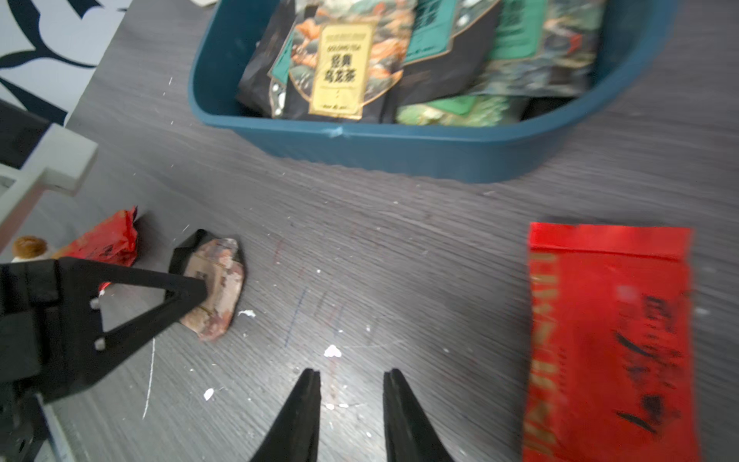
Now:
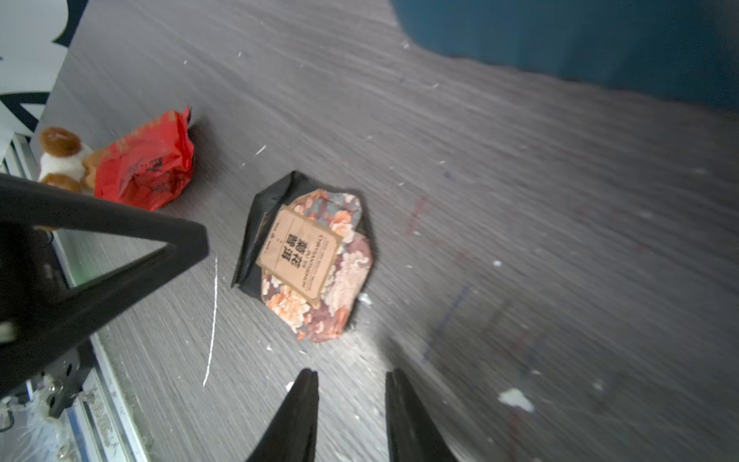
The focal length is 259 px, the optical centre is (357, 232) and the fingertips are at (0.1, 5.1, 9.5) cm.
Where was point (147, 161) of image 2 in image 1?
[100, 249]
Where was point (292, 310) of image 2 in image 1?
[197, 321]
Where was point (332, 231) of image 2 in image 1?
[219, 263]
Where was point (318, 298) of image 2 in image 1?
[213, 309]
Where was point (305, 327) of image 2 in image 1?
[205, 330]
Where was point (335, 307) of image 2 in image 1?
[222, 312]
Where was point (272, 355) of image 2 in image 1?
[194, 374]
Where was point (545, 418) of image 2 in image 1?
[346, 357]
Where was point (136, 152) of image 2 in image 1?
[93, 244]
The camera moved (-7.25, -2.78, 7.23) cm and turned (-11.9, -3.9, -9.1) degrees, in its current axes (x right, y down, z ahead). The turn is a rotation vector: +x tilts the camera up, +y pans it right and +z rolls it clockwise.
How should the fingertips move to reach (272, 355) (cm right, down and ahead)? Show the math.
Match in image 1: (194, 374)
Lens distortion: small
With the camera's turn undone = (194, 374) rotated by (11.9, 3.9, 9.1) degrees = (214, 284)
Parallax in y = 284 − 355 = -71 px
Pixels from centre = 284 − 232 = 52 px
Depth = (focal length × move down − pixels from centre × move ahead) / parallax = (259 × (-2.78) − 52 × 7.23) / (-71) = (-720.02 − 375.96) / (-71) = -1095.98 / (-71) = 15.4 cm
Right of the camera ≈ -5.1 cm
Down from the camera ≈ 6.9 cm
Offset = (right, down, depth) − fingertips = (-5.1, 6.9, 15.4) − (0.1, 5.1, 9.5) = (-5.2, 1.8, 5.9) cm
Would closing now pinch that exact spot? no
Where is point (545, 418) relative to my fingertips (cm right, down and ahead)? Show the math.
Match in image 1: (346, 357)
Lens distortion: small
With the camera's turn undone = (346, 357) rotated by (11.9, 3.9, 9.1) degrees = (350, 294)
Parallax in x = 350 − 545 = -195 px
Pixels from centre = 350 − 357 = -7 px
Depth = (focal length × move right − pixels from centre × move ahead) / parallax = (259 × (-7.25) − (-7) × 7.23) / (-195) = (-1877.75 − (-50.61)) / (-195) = -1827.14 / (-195) = 9.4 cm
Right of the camera ≈ 6.9 cm
Down from the camera ≈ 6.3 cm
Offset = (right, down, depth) − fingertips = (6.9, 6.3, 9.4) − (0.1, 5.1, 9.5) = (6.8, 1.2, -0.1) cm
Would closing now pinch that exact spot? no
